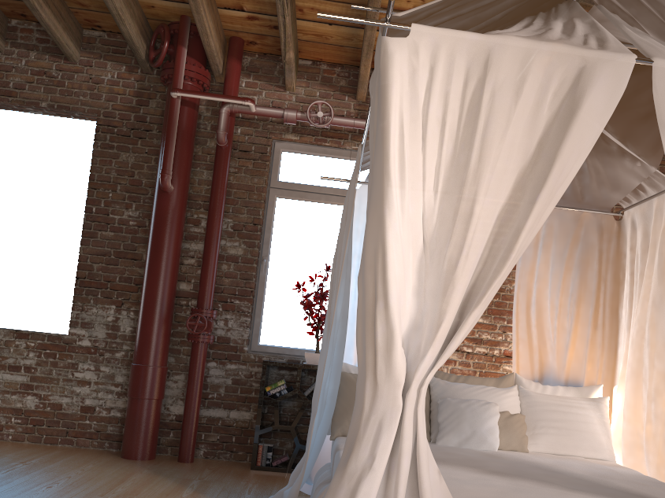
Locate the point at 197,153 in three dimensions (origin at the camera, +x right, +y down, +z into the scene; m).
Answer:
(-1.10, -0.77, 5.92)

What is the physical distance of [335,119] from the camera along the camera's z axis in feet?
18.2

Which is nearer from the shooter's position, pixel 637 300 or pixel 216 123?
pixel 637 300

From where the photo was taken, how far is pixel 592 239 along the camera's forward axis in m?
4.56

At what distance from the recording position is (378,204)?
230 centimetres

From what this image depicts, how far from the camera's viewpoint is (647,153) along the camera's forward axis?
3.79 metres

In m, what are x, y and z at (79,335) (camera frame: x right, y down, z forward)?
(-2.01, 0.70, 5.70)

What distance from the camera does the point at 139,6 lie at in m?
5.52

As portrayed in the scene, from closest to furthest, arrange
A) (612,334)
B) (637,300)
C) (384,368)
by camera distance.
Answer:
(384,368), (637,300), (612,334)

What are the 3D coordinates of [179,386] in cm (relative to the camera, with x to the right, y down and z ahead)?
(-123, 112, 565)

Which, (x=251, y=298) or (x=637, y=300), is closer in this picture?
(x=637, y=300)

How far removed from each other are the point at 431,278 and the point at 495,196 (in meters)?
0.34

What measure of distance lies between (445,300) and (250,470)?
3.53m

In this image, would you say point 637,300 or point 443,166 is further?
point 637,300

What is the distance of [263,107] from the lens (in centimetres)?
557

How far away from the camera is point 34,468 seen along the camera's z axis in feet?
15.3

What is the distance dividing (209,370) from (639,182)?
3524 mm

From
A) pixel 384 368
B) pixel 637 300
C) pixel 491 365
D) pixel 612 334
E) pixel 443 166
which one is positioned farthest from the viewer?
pixel 491 365

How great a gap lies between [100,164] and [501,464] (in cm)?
412

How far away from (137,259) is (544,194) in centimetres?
419

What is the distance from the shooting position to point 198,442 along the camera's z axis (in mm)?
5585

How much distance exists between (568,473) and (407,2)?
11.0 feet

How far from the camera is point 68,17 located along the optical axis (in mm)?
5734
